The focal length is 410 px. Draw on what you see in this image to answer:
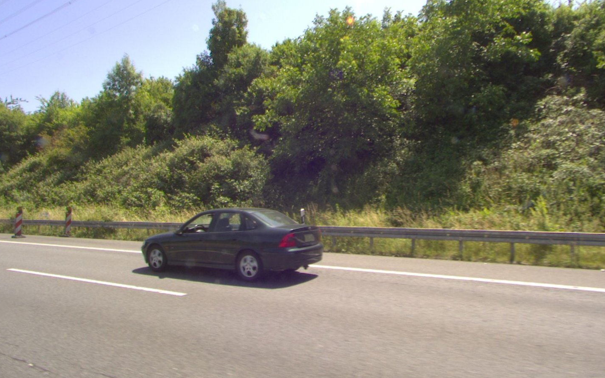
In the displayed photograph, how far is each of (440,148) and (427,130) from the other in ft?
7.42

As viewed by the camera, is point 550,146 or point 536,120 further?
point 536,120

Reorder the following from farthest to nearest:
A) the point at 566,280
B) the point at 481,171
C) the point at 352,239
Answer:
the point at 481,171, the point at 352,239, the point at 566,280

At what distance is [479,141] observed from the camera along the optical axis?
17770 millimetres

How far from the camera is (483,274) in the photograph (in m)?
8.94

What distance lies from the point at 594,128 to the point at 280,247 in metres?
14.0

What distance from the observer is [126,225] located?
19.2 meters

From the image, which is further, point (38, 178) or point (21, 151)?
point (21, 151)

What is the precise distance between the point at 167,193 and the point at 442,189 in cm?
1513

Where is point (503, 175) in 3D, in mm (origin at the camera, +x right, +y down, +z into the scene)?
(7261, -470, 15104)

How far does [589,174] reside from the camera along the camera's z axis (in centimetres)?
1342

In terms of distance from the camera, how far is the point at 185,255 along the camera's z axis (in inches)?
351

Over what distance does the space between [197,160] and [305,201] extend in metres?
7.67

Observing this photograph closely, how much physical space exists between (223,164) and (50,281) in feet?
45.6

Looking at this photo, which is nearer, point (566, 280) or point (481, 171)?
point (566, 280)

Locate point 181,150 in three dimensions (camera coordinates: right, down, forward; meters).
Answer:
(-7.00, -2.12, 24.06)

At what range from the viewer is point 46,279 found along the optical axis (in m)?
8.31

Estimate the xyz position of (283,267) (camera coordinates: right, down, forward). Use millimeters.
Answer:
(-363, 1407, 7683)

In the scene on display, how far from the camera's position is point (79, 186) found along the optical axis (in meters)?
29.9

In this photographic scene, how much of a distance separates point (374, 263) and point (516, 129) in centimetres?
1025

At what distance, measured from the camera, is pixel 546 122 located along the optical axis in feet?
54.7

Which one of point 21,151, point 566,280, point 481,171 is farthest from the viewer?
point 21,151

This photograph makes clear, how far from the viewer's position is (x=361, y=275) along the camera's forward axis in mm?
8893
